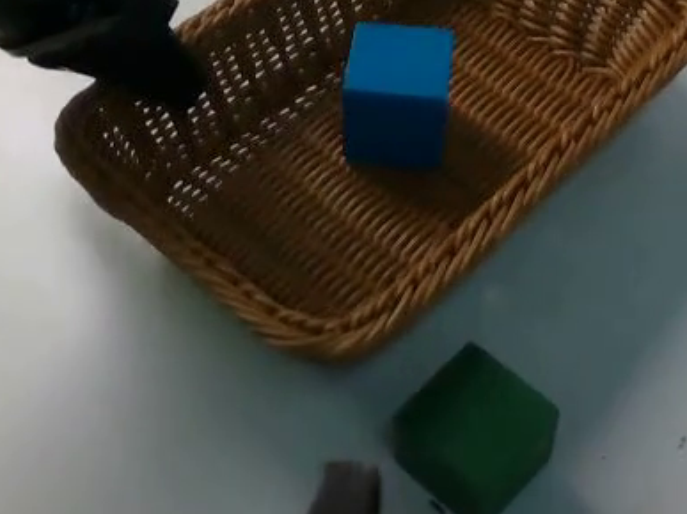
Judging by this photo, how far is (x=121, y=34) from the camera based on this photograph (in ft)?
1.469

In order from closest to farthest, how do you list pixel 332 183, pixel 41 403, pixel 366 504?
pixel 366 504 < pixel 41 403 < pixel 332 183

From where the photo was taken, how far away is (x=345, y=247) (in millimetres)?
550

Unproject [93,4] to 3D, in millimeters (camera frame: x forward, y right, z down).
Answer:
(428, -98, -100)

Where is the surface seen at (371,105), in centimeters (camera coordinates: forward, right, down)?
(53.5, 1.4, -7.5)

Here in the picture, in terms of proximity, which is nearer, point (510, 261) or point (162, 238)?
point (162, 238)

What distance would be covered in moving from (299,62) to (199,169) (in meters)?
0.085

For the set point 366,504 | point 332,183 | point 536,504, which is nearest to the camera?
point 366,504

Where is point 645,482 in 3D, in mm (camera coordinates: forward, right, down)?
(482, 134, 100)

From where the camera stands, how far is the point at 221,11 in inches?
22.18

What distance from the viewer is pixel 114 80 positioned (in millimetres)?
490

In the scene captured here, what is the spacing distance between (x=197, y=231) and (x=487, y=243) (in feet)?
0.531

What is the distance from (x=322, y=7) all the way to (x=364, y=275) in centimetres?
16.5

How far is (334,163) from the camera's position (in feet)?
1.910

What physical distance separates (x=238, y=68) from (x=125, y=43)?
0.420ft

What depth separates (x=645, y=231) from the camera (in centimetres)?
55.9

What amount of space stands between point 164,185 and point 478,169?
0.547 feet

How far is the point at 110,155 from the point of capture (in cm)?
54.0

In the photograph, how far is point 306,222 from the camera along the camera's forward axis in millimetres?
561

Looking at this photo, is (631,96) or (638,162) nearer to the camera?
(631,96)

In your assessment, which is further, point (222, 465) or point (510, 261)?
point (510, 261)

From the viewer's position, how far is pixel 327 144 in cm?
59.1

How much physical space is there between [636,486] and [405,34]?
25.0 cm
